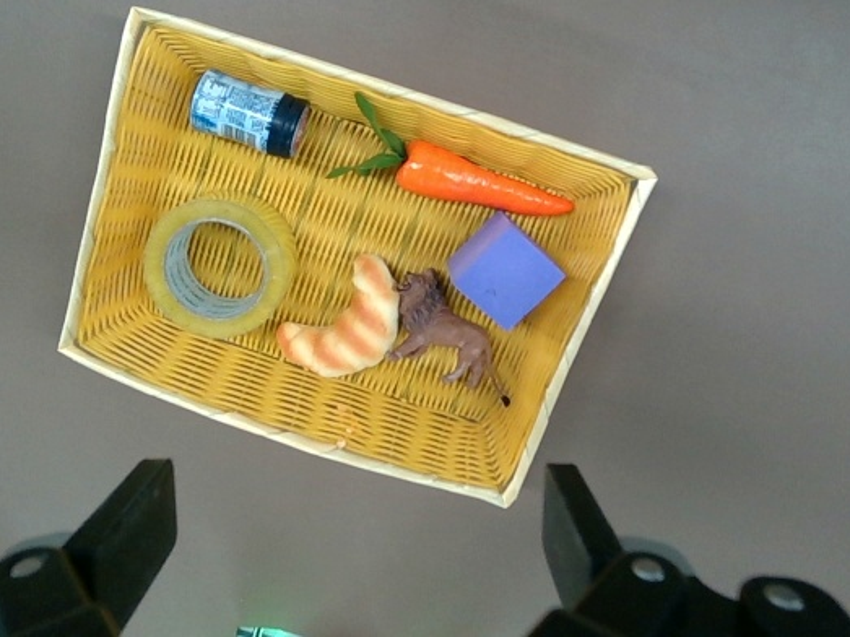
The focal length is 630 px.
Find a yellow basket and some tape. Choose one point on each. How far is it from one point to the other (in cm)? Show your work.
Yellow basket: pixel (390, 418), depth ~ 54.1 cm
Tape: pixel (195, 307), depth ~ 50.5 cm
Gap in the image plane ~ 18.4 cm
Depth gap = 54.1 - 50.5 = 3.6 cm
Total distance = sqrt(gap in the image plane**2 + depth gap**2) = sqrt(18.4**2 + 3.6**2) = 18.7 cm
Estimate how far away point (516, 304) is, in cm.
47.3
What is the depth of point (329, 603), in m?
0.617
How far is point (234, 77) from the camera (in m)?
0.484
